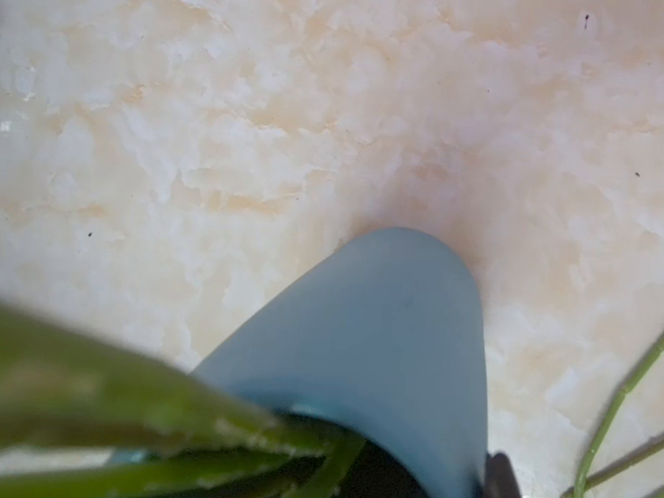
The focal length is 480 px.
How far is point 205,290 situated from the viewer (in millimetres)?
334

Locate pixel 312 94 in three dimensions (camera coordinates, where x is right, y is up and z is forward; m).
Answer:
(-0.010, 0.091, 0.308)

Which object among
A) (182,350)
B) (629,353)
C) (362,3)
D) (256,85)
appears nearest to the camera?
(629,353)

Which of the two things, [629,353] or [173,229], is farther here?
[173,229]

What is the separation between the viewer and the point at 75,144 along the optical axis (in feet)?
1.17

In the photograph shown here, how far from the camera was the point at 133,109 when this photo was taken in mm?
344

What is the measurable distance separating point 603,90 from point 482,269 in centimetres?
12.5

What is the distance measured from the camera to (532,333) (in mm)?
274

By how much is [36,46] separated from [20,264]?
0.433 feet

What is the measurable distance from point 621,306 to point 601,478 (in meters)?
0.09

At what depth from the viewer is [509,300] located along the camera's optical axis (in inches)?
10.89

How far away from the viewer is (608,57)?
25.1 centimetres

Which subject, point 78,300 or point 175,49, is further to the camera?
point 78,300

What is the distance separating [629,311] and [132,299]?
0.31 metres

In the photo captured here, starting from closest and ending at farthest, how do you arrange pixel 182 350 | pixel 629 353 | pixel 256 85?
1. pixel 629 353
2. pixel 256 85
3. pixel 182 350

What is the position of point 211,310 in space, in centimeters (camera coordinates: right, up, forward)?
(-6.9, -3.5, 33.4)

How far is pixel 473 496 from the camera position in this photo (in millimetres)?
85

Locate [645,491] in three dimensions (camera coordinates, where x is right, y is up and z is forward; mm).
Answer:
(182, -134, 257)

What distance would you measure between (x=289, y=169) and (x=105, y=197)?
0.395 feet

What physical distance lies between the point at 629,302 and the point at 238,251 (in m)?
0.24

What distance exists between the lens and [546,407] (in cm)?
27.3

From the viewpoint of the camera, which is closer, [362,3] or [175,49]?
[362,3]

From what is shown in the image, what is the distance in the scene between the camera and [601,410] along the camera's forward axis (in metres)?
0.26
